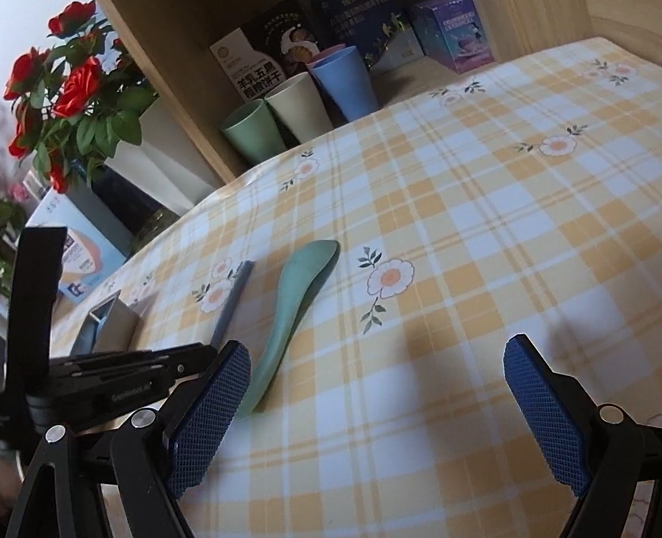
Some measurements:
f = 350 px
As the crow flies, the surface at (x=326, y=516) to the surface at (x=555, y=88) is 0.388 metres.
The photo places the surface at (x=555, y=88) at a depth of 0.260 metres.
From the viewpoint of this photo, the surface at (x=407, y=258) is 0.216 metres away.
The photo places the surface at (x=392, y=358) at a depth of 0.173 metres.
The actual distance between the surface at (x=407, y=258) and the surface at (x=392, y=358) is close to 0.070 metres.
